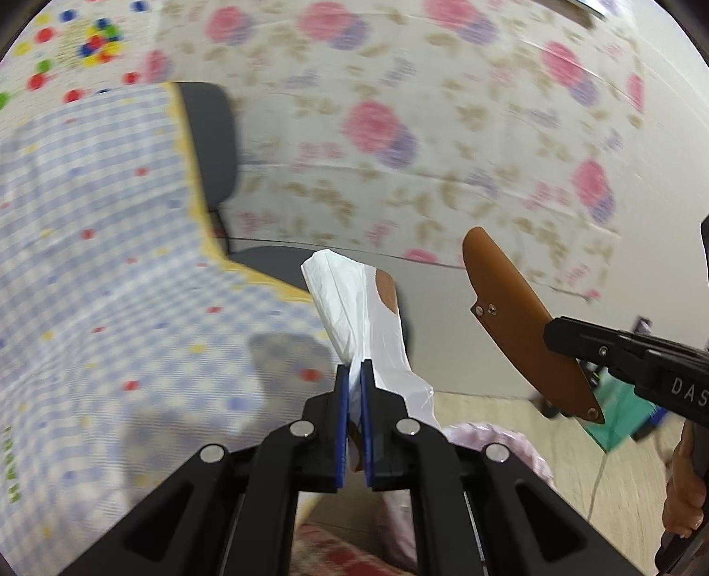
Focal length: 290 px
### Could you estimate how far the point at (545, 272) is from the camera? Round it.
about 23 in

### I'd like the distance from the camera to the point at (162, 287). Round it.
about 15 in

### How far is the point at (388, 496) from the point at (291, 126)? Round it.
about 27 in

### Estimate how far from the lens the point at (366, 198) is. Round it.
about 23 in

